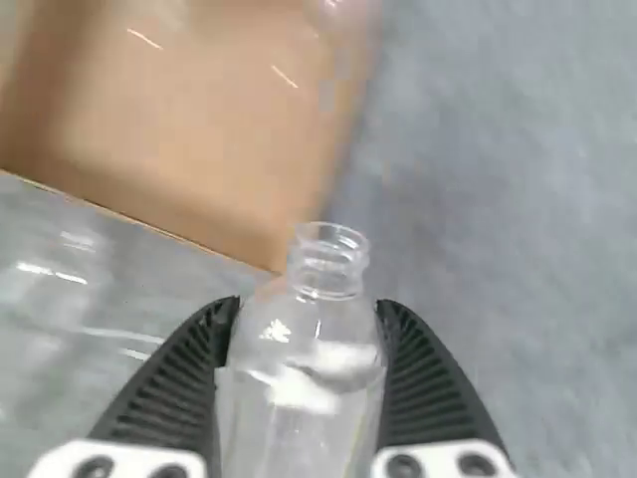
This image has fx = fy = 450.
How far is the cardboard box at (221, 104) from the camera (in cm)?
25.2
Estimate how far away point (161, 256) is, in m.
0.26
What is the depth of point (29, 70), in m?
0.24
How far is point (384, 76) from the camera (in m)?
0.30
